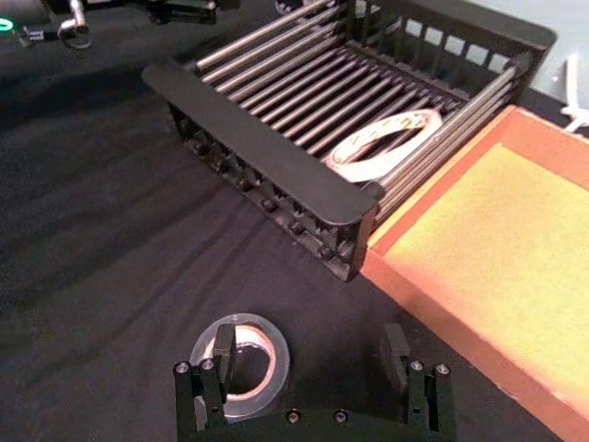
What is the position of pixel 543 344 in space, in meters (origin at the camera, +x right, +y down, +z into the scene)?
(0.161, 0.077, 0.234)

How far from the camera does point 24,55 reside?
0.48m

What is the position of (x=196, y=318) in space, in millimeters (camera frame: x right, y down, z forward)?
(-71, 65, 257)

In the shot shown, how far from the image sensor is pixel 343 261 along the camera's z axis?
25.4 cm

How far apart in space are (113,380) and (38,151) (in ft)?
0.87

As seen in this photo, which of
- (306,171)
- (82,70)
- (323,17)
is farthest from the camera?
(82,70)

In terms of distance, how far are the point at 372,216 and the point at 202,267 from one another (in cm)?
14.2

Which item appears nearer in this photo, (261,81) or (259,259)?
(259,259)

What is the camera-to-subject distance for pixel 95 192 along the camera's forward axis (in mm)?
330

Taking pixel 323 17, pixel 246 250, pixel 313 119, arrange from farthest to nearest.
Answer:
pixel 323 17 > pixel 313 119 > pixel 246 250

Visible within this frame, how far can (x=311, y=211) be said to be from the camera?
197 millimetres

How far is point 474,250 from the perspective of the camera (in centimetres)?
27.6

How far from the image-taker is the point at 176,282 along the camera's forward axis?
0.27 m

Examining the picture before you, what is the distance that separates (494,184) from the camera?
0.31m

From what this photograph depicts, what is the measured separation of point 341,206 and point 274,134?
0.07 meters

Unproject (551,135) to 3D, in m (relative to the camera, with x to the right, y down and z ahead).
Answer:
(0.213, -0.076, 0.300)

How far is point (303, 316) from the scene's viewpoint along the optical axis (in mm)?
254

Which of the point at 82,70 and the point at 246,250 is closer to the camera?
the point at 246,250

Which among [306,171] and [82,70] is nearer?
[306,171]

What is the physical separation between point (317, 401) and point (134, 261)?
174 millimetres

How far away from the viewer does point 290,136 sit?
0.34 meters

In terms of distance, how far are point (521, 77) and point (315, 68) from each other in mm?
209

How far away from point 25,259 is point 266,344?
21.8 centimetres
